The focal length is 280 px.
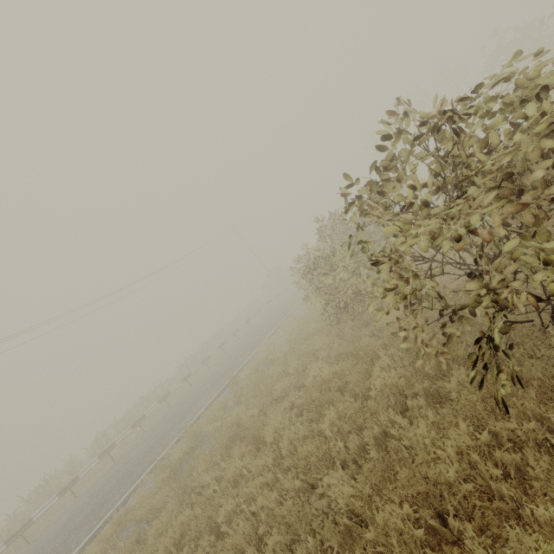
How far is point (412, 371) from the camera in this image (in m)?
4.95

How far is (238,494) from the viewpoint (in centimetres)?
556

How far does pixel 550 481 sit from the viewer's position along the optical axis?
247 cm

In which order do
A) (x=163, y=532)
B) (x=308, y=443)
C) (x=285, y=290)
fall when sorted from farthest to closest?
(x=285, y=290) > (x=163, y=532) > (x=308, y=443)

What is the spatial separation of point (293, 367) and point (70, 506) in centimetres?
1332

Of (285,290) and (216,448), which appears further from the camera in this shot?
(285,290)

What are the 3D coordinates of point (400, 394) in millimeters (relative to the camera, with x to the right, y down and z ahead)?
(2176, 2069, 4887)

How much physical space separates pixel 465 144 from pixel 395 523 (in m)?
4.03

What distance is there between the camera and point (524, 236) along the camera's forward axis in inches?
107

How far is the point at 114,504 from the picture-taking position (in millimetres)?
9219

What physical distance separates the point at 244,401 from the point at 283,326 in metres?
7.22

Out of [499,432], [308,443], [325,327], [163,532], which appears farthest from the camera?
[325,327]

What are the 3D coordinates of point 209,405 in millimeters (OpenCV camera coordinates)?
(-2999, 5746, 12383)

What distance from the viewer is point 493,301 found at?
243cm

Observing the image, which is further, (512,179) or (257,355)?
(257,355)

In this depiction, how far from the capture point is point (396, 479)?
3613mm

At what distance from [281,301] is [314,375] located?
65.8 feet

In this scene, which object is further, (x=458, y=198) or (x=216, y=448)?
(x=216, y=448)

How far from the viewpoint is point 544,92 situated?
98.7 inches

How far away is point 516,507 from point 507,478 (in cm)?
43

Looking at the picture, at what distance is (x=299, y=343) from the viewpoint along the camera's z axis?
11.0 meters

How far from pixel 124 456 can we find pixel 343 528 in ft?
49.6

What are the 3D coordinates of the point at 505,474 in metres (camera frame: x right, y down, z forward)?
(2.46, 2.13, 2.98)
